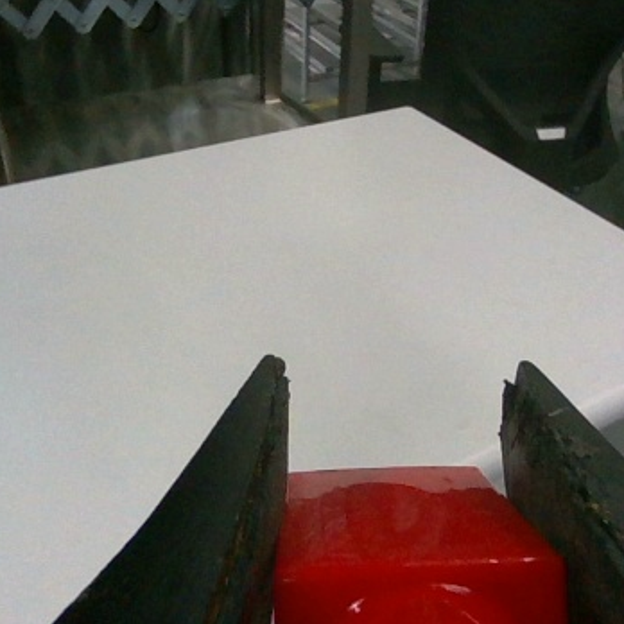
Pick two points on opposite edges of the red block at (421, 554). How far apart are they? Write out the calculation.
Physical span ≈ 3.1 cm
Opposite edges: (278, 554), (558, 554)
Apparent span = 558 - 278 = 280 px
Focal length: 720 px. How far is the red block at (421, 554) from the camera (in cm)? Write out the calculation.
Distance = focal length * physical span / apparent span = 720 * 3.1 / 280 = 8.0 cm
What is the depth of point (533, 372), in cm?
9.1
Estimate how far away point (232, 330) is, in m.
0.53
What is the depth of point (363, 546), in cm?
7.9
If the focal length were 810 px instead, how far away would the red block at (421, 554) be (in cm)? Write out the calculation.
Distance = focal length * physical span / apparent span = 810 * 3.1 / 280 = 9.0 cm
